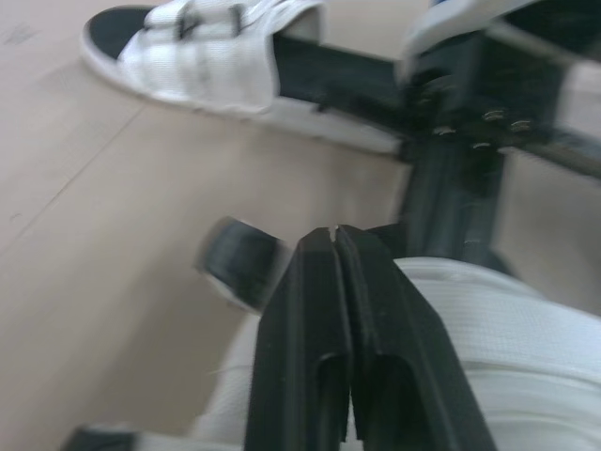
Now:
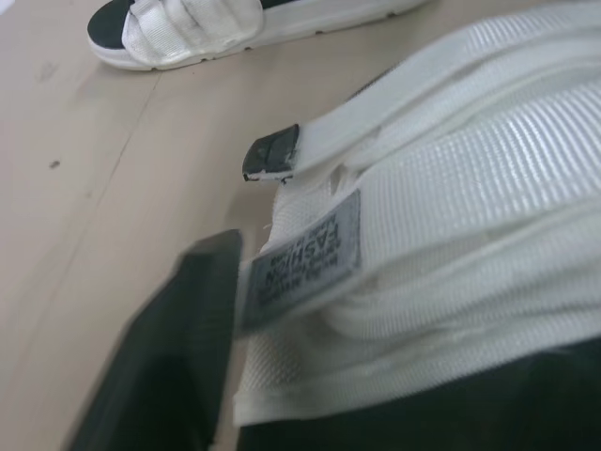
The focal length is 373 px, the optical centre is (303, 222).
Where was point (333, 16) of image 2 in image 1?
[335, 132]
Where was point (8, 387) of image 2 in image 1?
out of view
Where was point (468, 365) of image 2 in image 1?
out of view
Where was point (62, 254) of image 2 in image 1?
out of view
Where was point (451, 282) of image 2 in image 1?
out of view
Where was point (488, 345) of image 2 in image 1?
out of view
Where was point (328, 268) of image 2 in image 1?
out of view
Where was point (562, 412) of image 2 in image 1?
out of view
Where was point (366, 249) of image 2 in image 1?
out of view
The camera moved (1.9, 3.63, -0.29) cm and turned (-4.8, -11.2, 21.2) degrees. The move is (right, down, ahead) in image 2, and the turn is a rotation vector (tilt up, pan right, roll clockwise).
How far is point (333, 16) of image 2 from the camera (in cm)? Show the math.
Same point in image 1: (335, 132)
Lens distortion: small
Corrected for the turn = (335, 132) rotated by (4.8, 11.2, -21.2) degrees = (368, 76)
Disparity in y = 76 − 16 = 60 px
Pixels from centre = 76 − 222 = -146 px
Depth = (focal length × move down − pixels from centre × move ahead) ÷ disparity = (373 × 3.63 − (-146) × (-0.29)) ÷ 60 = (1353.99 − 42.34) ÷ 60 = 1311.65 ÷ 60 = 21.9 cm
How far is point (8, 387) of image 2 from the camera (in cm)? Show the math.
Same point in image 1: out of view, so can't triangulate
Estimated depth ≈ 15.1 cm
